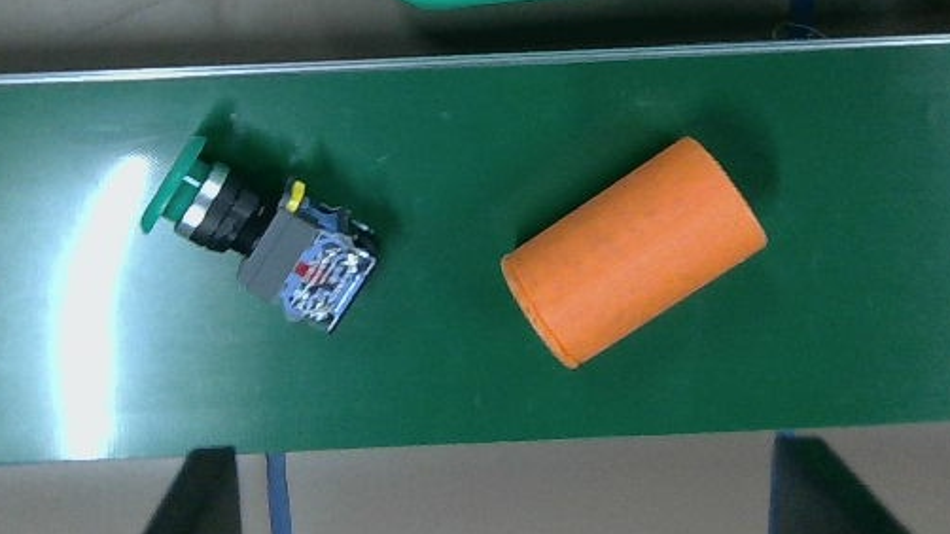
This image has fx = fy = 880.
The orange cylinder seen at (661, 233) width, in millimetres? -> 45 millimetres
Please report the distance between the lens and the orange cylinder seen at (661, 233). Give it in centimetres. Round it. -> 30 centimetres
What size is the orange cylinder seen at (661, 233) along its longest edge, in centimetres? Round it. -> 8 centimetres
